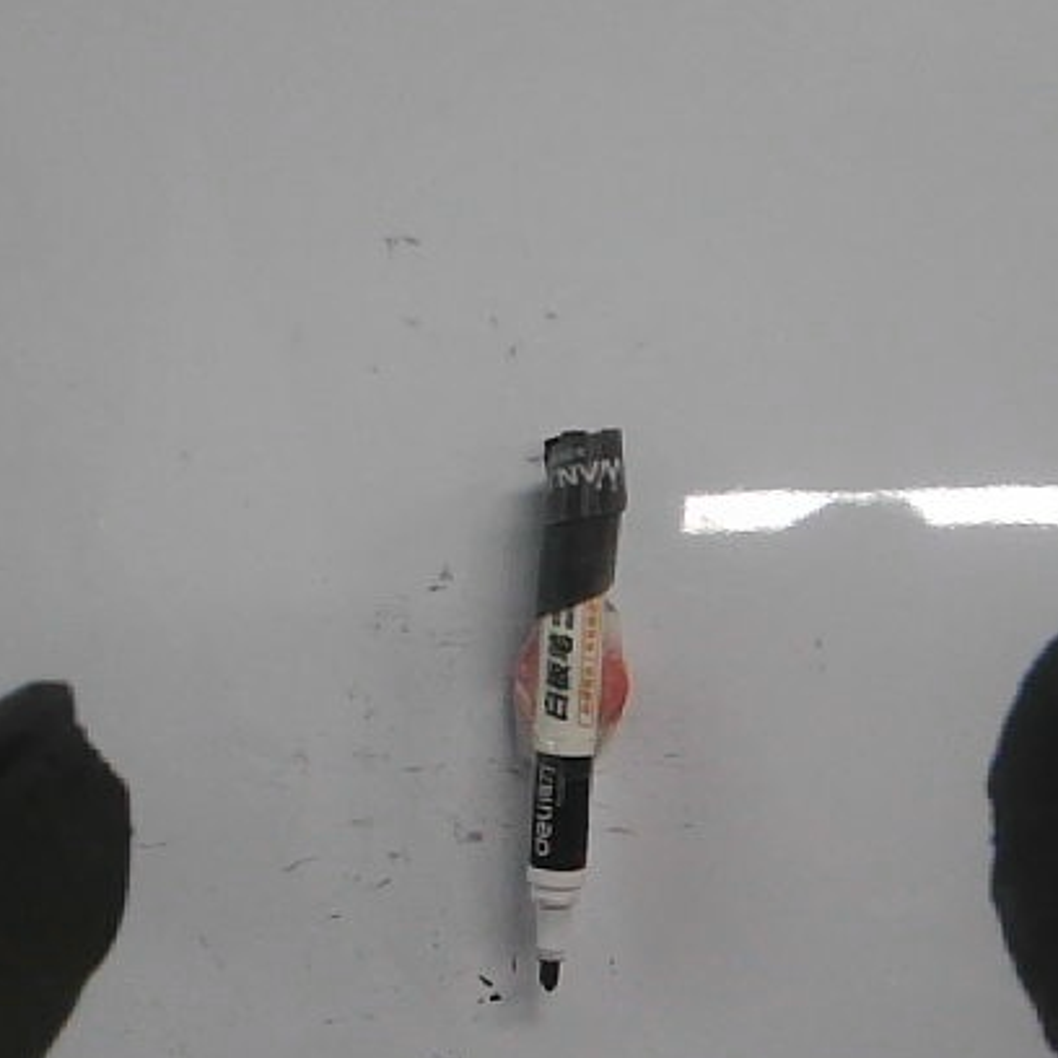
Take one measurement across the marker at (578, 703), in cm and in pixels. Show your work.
Real size ≈ 11.6 cm
Edges: (576, 901), (583, 432)
Size in pixels = √((583 − 576)² + (901 − 432)²) = 469 px
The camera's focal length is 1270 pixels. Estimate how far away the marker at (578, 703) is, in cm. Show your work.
Distance = focal length × real size / size in pixels = 1270 × 11.6 / 469 = 31.4 cm
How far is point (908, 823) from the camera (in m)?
0.336
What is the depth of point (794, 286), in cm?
34.6
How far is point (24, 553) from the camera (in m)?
0.349
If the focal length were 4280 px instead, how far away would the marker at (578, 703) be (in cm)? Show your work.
Distance = focal length × real size / size in pixels = 4280 × 11.6 / 469 = 105.9 cm
